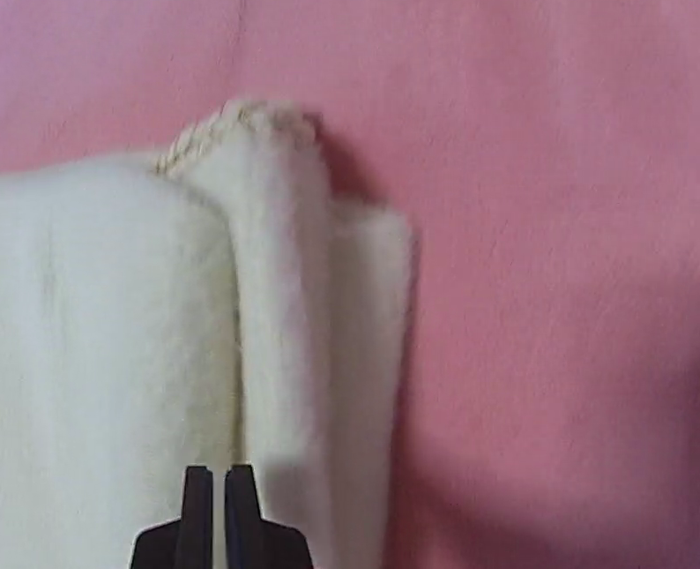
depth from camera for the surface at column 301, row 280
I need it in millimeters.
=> 136mm
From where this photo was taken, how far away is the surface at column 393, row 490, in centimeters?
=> 16.2cm
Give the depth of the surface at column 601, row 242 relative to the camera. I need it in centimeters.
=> 13.5cm
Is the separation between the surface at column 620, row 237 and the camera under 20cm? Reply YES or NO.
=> YES
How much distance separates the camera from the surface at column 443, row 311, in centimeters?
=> 15.8cm
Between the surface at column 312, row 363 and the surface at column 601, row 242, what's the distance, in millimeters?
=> 85mm
